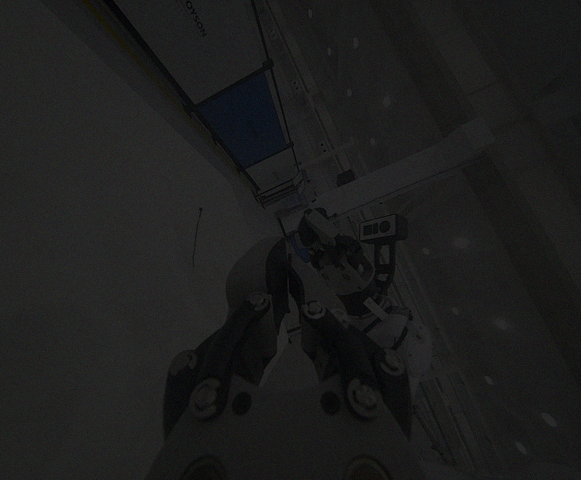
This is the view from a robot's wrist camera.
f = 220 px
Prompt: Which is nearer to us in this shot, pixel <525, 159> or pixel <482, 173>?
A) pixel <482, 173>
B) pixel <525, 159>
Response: B) pixel <525, 159>

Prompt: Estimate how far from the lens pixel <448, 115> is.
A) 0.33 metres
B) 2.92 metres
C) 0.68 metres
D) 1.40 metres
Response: B) 2.92 metres

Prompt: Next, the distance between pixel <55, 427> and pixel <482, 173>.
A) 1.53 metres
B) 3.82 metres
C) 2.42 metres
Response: B) 3.82 metres

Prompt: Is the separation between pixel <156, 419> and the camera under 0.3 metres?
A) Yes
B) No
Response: A) Yes

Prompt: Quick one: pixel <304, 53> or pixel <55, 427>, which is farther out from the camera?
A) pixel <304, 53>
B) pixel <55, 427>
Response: A) pixel <304, 53>

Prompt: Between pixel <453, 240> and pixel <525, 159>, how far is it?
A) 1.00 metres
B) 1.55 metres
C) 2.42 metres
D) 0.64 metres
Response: B) 1.55 metres

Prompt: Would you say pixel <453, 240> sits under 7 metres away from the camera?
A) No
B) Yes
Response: B) Yes

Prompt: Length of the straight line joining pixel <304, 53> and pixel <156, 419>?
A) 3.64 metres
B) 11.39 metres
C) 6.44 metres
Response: C) 6.44 metres

